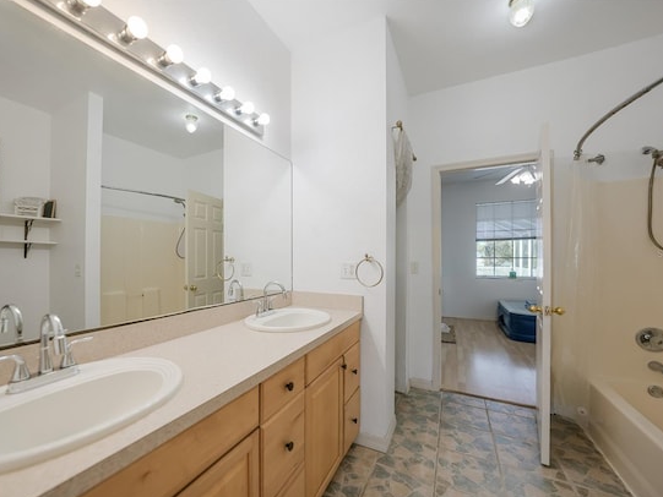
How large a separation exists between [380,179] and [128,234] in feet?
4.61

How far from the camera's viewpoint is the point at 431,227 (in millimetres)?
2604

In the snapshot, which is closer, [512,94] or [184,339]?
[184,339]

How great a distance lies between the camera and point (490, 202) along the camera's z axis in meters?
5.11

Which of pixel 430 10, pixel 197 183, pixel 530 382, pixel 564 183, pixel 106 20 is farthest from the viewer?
pixel 530 382

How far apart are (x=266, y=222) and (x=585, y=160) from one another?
238cm

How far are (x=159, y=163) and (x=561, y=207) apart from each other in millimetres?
2766

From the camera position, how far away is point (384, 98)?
5.95 ft

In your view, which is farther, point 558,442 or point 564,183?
point 564,183

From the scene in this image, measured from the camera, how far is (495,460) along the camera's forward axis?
5.58 feet

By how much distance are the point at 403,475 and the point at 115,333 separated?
64.3 inches

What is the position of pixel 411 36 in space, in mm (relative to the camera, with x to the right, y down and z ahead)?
(540, -1486, 2015)

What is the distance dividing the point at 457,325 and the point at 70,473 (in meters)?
5.10

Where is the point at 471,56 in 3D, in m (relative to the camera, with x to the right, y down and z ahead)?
(1.05, -1.47, 2.24)

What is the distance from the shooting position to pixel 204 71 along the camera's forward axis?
51.8 inches

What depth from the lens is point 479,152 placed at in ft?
8.21

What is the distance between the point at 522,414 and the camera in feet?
7.23

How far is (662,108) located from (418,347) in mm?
2436

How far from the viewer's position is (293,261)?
2004 mm

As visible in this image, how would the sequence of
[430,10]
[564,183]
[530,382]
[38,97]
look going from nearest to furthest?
[38,97] → [430,10] → [564,183] → [530,382]

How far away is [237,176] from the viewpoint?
1.67 m

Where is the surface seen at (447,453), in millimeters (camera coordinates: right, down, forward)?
(701, 1264, 1739)

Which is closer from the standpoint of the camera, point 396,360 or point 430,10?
point 430,10
